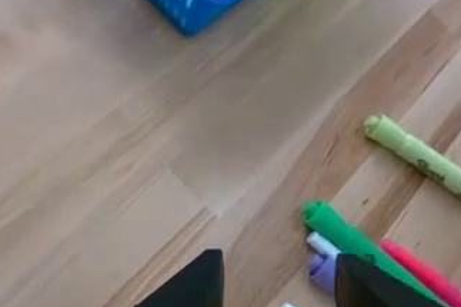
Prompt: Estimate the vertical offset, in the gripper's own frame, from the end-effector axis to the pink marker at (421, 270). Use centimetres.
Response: The up/down move of the end effector in its own frame that lines it up with the pink marker at (421, 270) is 9.9 cm down.

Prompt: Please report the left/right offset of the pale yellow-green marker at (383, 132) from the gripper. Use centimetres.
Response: 8.6 cm to the right to line up with the pale yellow-green marker at (383, 132).

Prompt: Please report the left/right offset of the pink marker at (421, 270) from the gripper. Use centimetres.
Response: 10.8 cm to the right to line up with the pink marker at (421, 270).

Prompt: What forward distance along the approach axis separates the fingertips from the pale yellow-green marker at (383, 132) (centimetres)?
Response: Something like 22.6 cm.

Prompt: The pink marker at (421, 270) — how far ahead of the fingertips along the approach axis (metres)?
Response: 0.180 m ahead.

